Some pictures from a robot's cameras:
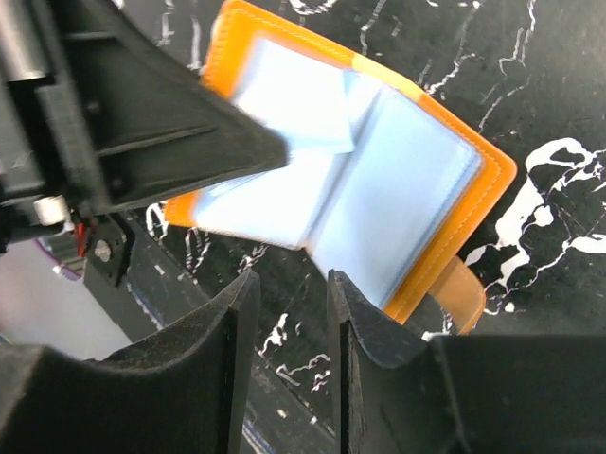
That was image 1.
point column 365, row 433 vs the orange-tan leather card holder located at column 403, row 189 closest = point column 365, row 433
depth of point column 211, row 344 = 0.08 meters
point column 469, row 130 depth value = 0.16 meters
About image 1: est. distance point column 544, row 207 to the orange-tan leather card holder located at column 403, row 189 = 0.06 meters
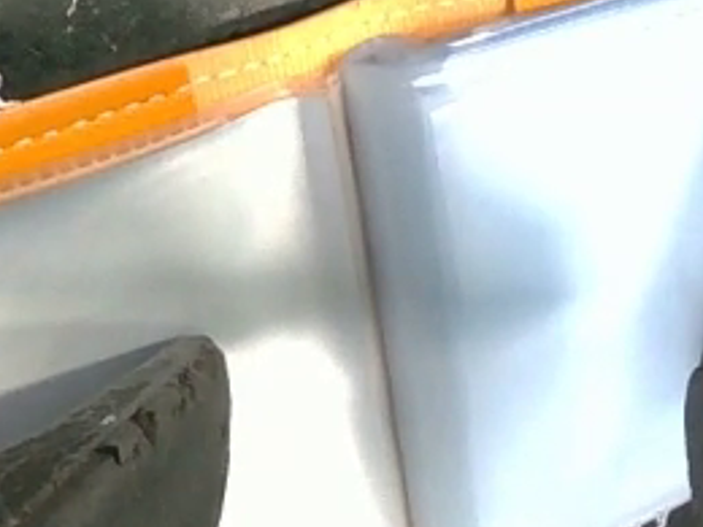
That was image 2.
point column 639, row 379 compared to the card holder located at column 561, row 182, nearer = the card holder located at column 561, row 182
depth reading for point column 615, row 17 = 0.15 meters
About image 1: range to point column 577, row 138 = 0.15 meters
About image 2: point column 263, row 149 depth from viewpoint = 0.14 meters
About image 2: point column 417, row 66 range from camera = 0.14 meters
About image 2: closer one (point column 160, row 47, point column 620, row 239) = point column 160, row 47
